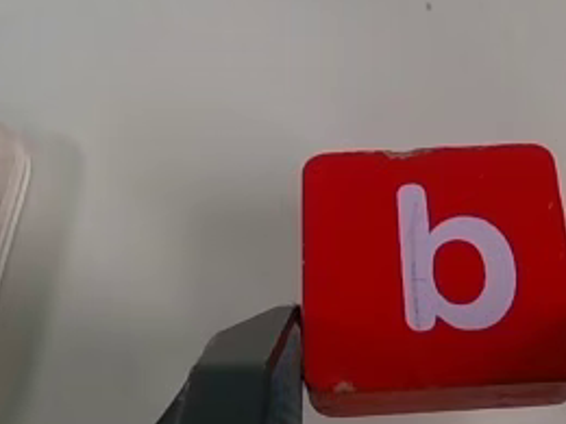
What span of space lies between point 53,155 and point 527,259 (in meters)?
0.10

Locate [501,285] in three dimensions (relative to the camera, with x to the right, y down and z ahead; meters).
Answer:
(0.025, 0.008, 0.096)

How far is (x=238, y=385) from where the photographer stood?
0.249 ft

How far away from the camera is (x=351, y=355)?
0.313 ft

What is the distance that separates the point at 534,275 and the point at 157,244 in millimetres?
77

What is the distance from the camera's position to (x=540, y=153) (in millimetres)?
104

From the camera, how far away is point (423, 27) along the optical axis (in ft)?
0.56

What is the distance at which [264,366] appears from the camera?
7.8cm

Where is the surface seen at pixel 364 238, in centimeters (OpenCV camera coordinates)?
(1.0, 0.3, 10.2)

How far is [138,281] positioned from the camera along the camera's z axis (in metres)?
0.15

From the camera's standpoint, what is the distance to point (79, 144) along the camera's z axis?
0.548ft

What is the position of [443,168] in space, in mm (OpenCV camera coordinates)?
(20, -5, 105)

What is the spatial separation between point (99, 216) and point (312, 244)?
0.218 feet

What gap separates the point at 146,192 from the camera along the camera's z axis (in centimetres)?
16.0

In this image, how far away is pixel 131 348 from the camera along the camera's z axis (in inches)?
5.70
